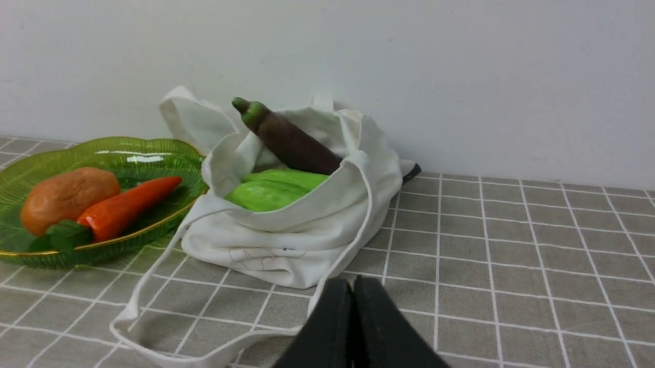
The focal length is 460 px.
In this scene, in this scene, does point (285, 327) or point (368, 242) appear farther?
point (368, 242)

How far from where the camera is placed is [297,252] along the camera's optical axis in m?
0.403

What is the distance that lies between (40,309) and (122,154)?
0.254 metres

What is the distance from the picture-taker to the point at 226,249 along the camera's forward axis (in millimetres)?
419

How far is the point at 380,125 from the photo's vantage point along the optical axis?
1.883ft

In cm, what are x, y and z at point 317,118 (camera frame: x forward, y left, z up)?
(51.4, 1.1, 7.8)

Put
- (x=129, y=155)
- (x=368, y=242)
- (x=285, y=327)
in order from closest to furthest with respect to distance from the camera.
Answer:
1. (x=285, y=327)
2. (x=368, y=242)
3. (x=129, y=155)

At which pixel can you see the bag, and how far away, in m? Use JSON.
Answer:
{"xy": [287, 239], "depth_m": 0.405}

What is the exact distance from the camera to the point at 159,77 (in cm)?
58.9

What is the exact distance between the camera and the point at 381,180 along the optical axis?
17.22 inches

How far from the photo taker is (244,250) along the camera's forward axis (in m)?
0.412

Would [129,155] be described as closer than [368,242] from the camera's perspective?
No

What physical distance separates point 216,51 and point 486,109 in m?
0.325

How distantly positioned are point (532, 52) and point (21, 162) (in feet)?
1.879

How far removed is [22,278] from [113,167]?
0.642 ft

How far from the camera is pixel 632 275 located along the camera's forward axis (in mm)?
424

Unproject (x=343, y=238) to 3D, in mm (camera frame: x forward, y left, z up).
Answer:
(404, -14, -44)

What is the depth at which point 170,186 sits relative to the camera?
0.511 m
